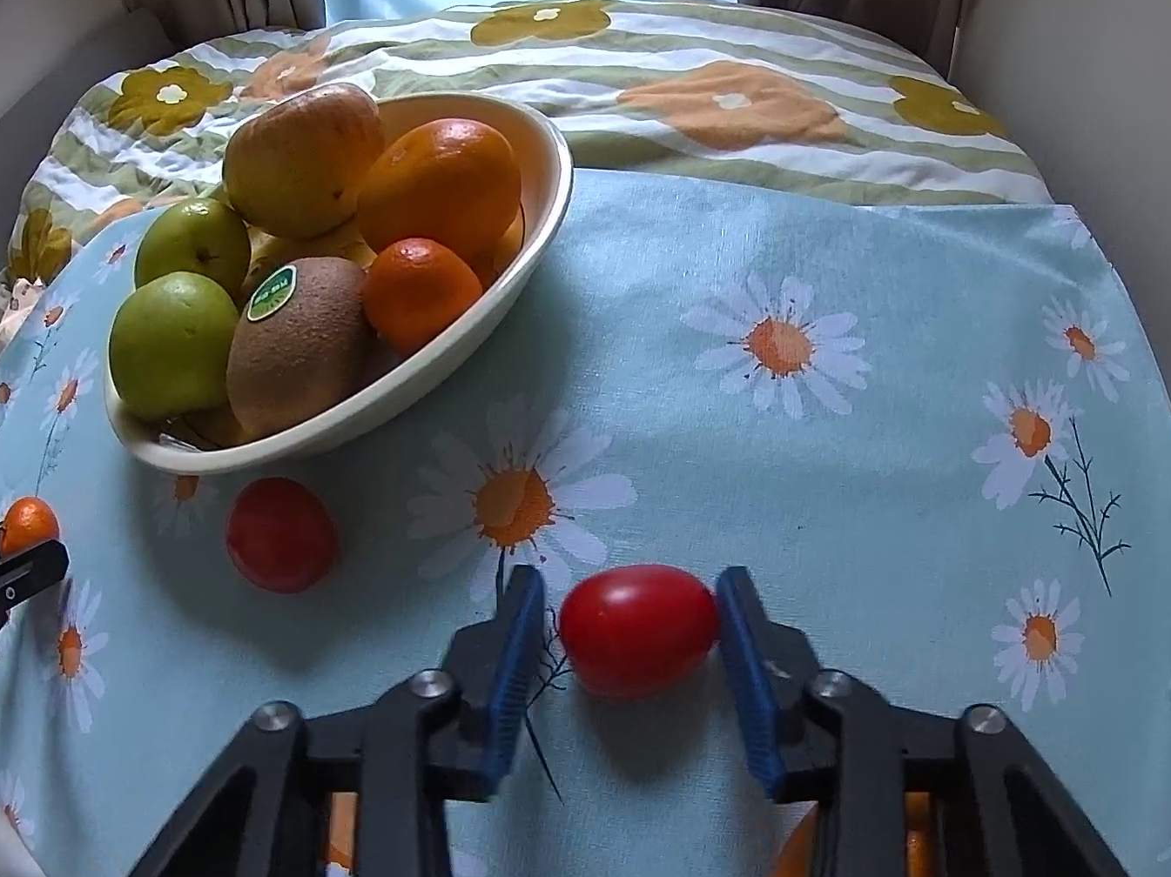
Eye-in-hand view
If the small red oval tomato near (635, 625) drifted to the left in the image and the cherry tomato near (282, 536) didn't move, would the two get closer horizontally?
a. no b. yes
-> b
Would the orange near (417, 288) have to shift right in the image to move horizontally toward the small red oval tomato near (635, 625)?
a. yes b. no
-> a
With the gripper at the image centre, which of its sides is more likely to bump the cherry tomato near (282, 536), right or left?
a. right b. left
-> b
